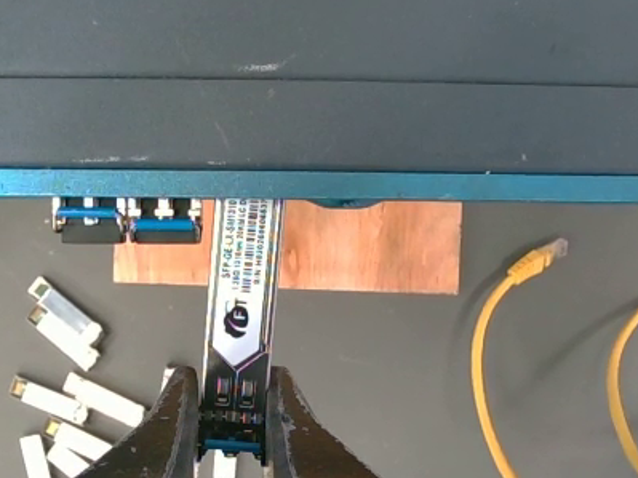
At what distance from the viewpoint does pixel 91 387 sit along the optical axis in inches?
15.33

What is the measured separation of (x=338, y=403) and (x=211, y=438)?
1.065ft

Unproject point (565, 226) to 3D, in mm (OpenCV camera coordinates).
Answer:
(160, -7, 430)

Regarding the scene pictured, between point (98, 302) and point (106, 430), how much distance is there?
0.085 meters

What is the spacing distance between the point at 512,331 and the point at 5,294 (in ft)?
1.101

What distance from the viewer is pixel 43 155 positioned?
107 millimetres

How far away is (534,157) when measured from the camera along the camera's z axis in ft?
0.388

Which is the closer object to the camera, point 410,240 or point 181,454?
point 181,454

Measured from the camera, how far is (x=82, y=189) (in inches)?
4.28

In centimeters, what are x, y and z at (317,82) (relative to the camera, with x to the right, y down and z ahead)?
(-0.1, -2.7, 11.3)

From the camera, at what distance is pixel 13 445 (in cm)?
38.7

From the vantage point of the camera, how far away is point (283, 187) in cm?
11.3

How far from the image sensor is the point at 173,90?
110 mm

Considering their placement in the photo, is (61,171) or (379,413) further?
(379,413)

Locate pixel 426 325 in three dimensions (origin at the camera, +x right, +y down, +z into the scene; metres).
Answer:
(0.069, 0.057, 0.418)

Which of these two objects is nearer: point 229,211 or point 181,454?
point 181,454

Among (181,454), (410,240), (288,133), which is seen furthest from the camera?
(410,240)

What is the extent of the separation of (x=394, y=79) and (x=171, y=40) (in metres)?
0.040

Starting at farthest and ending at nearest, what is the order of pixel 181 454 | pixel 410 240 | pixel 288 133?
pixel 410 240
pixel 288 133
pixel 181 454

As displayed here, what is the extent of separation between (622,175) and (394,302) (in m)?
0.299

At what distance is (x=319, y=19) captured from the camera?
113mm

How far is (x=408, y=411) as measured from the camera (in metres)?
0.414
